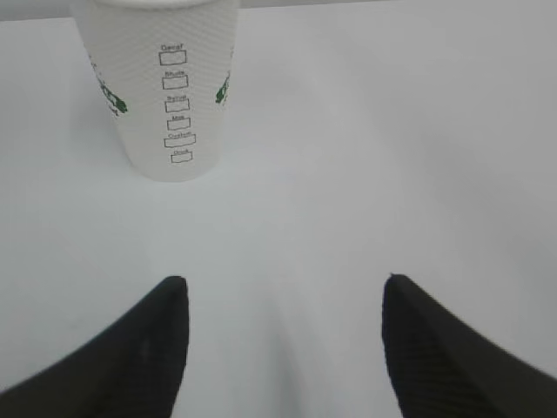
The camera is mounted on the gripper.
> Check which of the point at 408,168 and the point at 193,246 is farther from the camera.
the point at 408,168
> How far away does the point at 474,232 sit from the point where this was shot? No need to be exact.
~10 inches
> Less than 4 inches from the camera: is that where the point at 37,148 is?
nope
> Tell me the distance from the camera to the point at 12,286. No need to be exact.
~8 inches
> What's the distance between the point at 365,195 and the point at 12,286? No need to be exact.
~8 inches
